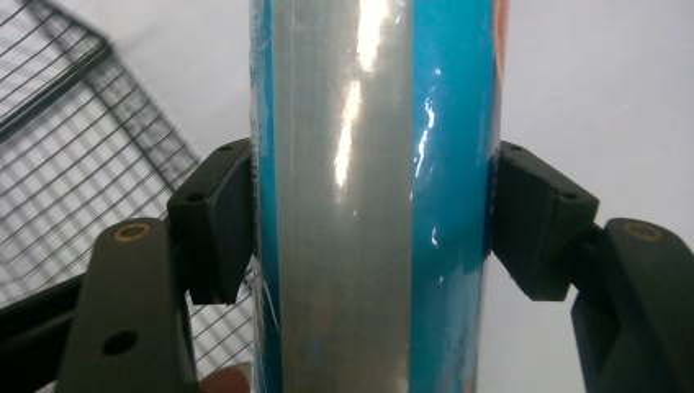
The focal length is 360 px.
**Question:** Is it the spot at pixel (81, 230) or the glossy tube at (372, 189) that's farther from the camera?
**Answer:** spot at pixel (81, 230)

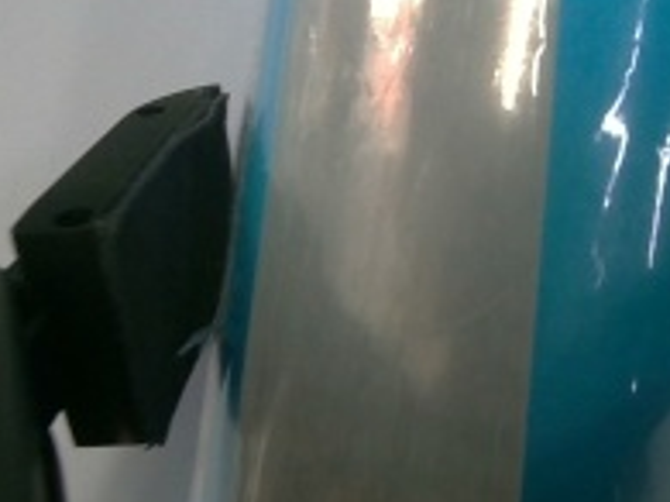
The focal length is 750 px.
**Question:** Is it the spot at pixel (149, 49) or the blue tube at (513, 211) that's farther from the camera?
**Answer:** spot at pixel (149, 49)

